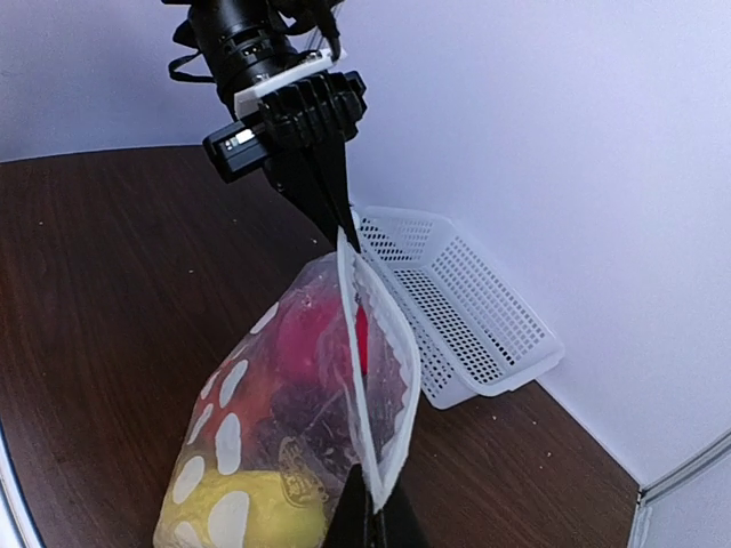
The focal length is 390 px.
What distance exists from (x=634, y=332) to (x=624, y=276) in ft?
0.320

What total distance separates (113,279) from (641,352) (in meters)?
0.798

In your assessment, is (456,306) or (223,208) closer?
(223,208)

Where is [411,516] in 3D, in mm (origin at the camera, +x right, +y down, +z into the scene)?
(8, 48, 65)

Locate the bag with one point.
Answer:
(274, 422)

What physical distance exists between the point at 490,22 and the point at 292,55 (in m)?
0.565

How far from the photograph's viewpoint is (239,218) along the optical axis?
62.2cm

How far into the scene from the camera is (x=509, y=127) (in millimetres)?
617

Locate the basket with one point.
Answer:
(463, 308)

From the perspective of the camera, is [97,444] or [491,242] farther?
[491,242]

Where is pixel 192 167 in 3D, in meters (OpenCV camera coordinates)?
(-0.347, -0.203, 0.681)

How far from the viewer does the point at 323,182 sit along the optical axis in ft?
0.715

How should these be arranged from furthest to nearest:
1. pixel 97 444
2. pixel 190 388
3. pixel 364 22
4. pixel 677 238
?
pixel 364 22 > pixel 677 238 > pixel 190 388 > pixel 97 444

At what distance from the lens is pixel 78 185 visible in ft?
1.624

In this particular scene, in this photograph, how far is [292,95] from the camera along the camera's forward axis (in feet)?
0.442

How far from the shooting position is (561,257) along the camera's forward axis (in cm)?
60.5

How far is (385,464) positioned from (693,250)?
2.078ft

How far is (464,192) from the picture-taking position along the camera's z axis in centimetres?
69.7

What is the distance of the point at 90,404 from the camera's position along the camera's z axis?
0.292 metres
